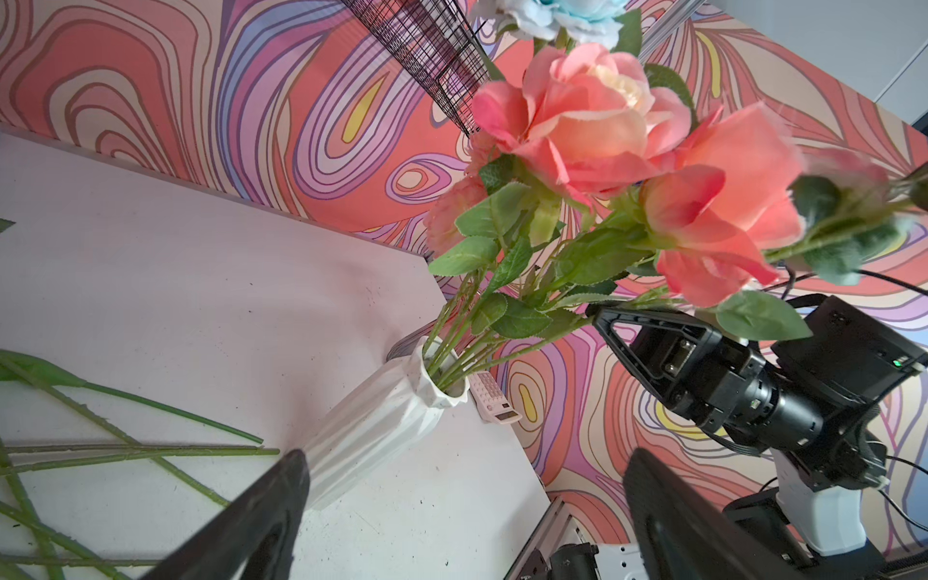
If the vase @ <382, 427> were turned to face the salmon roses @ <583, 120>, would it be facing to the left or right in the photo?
right
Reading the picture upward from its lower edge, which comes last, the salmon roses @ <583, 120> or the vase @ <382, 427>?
the salmon roses
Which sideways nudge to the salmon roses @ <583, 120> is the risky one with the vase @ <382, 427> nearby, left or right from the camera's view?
left
